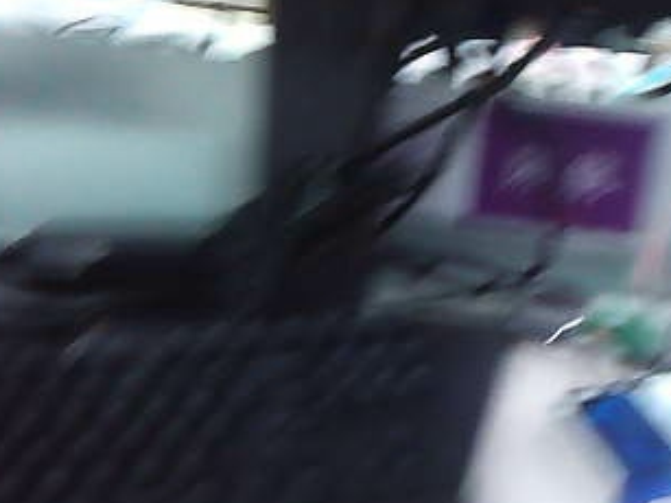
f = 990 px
If you measured from the camera, would the point at (248, 488) or the point at (276, 311) be closer?
=> the point at (248, 488)
Along the viewing direction, how far away is the point at (477, 322)?
=> 63.7 cm
Camera distance of the point at (370, 243)?
=> 55.1 cm
How far from the camera would you say the point at (547, 208) is?
=> 60.6 cm
distance from camera to the point at (366, 329)?
=> 53.6 cm
What's the depth to the point at (191, 55)?
=> 62.6 cm
In the actual world, the point at (477, 322) is how far from the point at (370, 243)?
=> 12.3 cm
